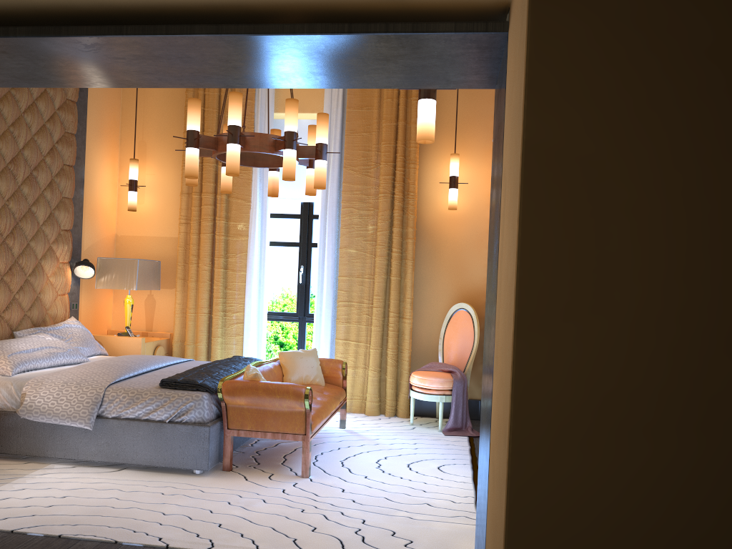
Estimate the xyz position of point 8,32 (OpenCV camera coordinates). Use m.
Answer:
(-1.28, -0.91, 2.26)

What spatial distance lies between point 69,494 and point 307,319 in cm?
338

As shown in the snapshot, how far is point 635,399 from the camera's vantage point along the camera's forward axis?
1460 mm

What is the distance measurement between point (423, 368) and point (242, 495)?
256 cm

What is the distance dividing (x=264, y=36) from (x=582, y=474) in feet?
5.55

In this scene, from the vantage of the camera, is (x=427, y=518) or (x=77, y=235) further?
(x=77, y=235)

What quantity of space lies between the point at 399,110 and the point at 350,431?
3.08 meters

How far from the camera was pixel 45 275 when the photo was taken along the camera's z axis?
5.44 meters

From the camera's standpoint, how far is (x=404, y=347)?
20.2 feet

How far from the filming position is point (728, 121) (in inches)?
56.5

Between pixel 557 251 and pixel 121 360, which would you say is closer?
pixel 557 251

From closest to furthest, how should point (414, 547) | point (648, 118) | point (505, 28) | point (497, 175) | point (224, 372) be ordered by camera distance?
point (648, 118)
point (505, 28)
point (497, 175)
point (414, 547)
point (224, 372)

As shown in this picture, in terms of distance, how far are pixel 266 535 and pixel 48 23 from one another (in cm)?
245

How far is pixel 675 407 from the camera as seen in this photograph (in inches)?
57.1

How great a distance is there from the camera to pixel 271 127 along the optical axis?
253 inches

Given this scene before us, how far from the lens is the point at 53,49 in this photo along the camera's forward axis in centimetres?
238

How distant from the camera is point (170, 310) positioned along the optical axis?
262 inches

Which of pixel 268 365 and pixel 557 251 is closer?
pixel 557 251

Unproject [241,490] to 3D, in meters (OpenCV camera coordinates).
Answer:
(-0.75, 1.22, 3.81)

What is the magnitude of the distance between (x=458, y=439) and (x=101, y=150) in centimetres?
448

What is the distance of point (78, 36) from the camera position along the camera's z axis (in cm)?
223

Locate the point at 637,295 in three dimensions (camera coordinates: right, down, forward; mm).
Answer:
(625, 18, 1460)

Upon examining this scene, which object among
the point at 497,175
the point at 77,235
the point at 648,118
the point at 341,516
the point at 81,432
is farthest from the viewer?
the point at 77,235
